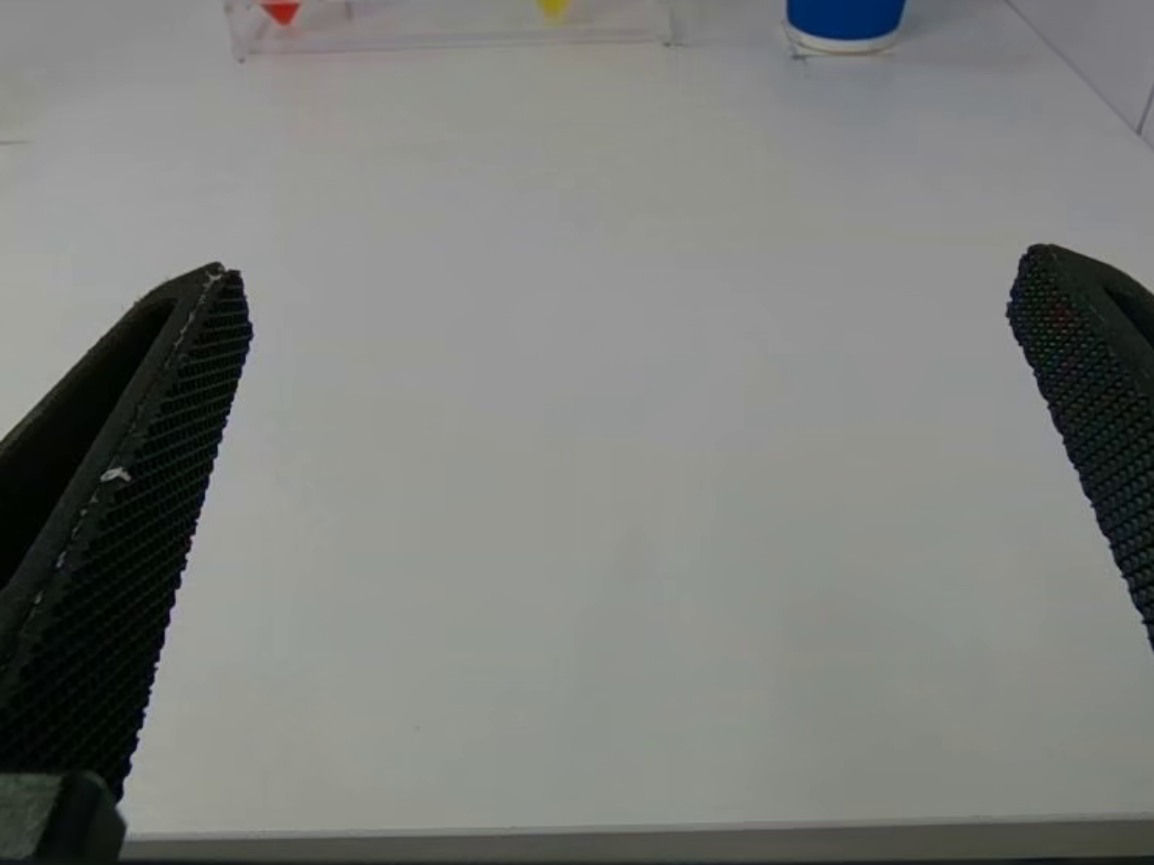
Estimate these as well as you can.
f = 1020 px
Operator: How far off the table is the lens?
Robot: It's 21.7 cm up.
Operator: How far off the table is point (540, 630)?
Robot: Its height is 0.0 cm.
